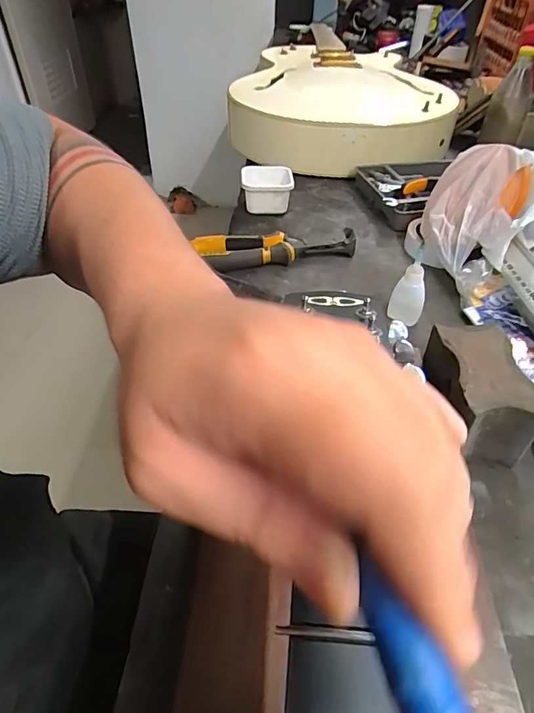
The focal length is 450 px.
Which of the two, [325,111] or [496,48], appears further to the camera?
[496,48]

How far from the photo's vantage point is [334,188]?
2.372 feet

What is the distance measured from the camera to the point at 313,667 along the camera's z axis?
0.480 ft

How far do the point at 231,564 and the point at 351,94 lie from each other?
88.7 centimetres

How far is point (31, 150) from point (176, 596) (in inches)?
11.72

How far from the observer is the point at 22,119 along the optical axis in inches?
11.58

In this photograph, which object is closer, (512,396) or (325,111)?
(512,396)

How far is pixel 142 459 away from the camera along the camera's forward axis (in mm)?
128

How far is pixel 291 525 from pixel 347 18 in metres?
1.908

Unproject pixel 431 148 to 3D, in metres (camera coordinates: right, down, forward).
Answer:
(0.269, -0.341, 0.736)

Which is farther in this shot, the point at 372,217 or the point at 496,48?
the point at 496,48

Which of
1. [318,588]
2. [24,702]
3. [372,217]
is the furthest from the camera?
[372,217]

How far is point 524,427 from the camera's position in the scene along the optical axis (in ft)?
1.051

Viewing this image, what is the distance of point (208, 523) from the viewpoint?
0.415 feet

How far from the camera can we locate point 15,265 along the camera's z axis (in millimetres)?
307

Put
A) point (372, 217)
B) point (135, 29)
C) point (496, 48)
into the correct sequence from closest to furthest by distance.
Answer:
point (372, 217) → point (496, 48) → point (135, 29)

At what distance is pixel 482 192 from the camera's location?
48.6cm

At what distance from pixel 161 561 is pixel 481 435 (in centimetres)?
24.9

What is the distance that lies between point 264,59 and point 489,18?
536mm

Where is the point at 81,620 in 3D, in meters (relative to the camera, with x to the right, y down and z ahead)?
(-0.144, 0.204, 0.347)

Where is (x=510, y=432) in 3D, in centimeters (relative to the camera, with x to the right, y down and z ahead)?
(17.8, 5.6, 32.8)

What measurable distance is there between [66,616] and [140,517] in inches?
9.17

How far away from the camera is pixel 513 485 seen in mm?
338
